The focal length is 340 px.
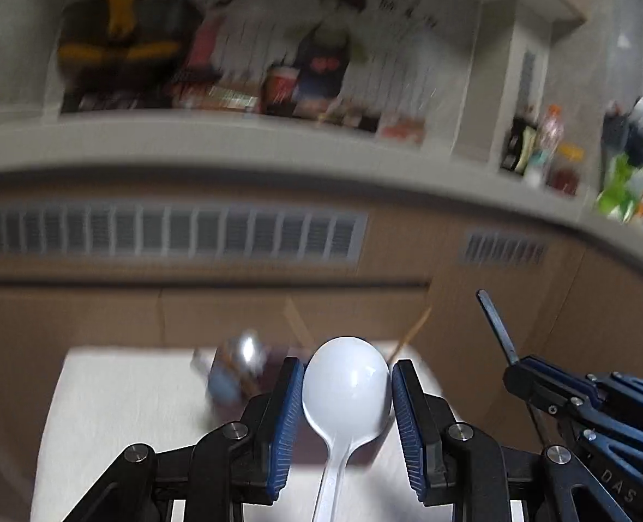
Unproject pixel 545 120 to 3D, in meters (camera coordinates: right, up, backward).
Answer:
(0.700, 0.461, -0.824)

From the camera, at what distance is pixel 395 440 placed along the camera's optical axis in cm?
37.4

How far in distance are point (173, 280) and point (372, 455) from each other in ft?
1.130

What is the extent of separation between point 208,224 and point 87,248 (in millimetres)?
177

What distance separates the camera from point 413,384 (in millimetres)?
99

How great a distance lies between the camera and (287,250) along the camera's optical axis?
1.535 feet

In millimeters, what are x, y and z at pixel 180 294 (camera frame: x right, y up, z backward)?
(-201, -46, -446)

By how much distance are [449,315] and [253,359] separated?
43.2 cm

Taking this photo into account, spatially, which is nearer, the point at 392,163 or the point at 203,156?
the point at 203,156

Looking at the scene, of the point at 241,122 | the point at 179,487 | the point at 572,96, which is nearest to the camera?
the point at 179,487

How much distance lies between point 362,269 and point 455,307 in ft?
0.780

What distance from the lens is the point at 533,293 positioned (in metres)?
0.698

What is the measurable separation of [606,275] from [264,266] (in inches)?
28.54

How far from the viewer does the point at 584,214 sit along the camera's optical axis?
59.9 cm

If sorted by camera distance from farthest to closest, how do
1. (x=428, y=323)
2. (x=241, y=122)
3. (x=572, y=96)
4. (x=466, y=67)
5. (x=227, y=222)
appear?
(x=466, y=67), (x=572, y=96), (x=428, y=323), (x=227, y=222), (x=241, y=122)

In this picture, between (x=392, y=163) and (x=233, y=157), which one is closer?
(x=233, y=157)

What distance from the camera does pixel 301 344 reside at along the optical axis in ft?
1.776

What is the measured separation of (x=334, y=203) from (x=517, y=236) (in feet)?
1.335

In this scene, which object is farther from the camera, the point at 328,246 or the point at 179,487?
the point at 328,246

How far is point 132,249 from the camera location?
397mm

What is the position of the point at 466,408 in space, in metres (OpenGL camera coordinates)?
(0.405, -0.414, -0.815)

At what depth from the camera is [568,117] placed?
80.6 centimetres

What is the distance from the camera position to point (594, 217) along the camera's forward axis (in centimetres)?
57.0
